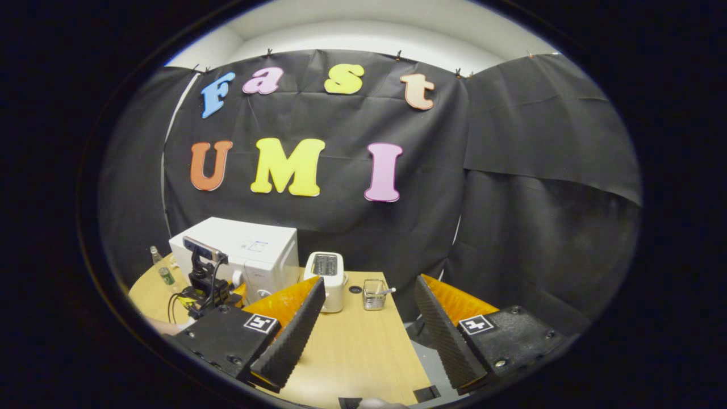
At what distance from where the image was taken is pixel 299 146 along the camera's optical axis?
801 millimetres

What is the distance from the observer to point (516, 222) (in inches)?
19.78

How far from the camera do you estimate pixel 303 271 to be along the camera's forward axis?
774mm

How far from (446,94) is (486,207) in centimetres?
74.9

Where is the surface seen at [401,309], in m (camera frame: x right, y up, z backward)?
(0.247, -0.788, -1.057)

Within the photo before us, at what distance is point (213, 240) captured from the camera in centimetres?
44.1

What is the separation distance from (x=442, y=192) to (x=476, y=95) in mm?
709

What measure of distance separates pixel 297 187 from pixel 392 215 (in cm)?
49.6

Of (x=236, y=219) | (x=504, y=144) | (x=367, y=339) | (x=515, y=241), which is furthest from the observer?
(x=236, y=219)

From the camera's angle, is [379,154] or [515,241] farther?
[379,154]

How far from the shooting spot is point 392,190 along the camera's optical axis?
87.3cm

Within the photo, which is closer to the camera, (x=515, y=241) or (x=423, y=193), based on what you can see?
(x=515, y=241)

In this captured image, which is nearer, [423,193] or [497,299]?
[497,299]

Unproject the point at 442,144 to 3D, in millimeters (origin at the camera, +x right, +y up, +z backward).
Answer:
(412, 392, -850)

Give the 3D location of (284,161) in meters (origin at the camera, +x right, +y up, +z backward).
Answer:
(-0.399, 0.267, -0.804)

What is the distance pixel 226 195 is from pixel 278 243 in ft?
1.70

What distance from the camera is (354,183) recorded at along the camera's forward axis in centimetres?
85.7

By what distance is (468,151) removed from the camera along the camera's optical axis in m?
0.82

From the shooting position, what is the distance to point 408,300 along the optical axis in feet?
3.40

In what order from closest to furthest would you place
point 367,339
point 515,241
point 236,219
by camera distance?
point 367,339 < point 515,241 < point 236,219

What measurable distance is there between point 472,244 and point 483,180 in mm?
355

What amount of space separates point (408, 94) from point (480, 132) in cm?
45.0

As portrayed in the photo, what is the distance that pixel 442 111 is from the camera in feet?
2.59
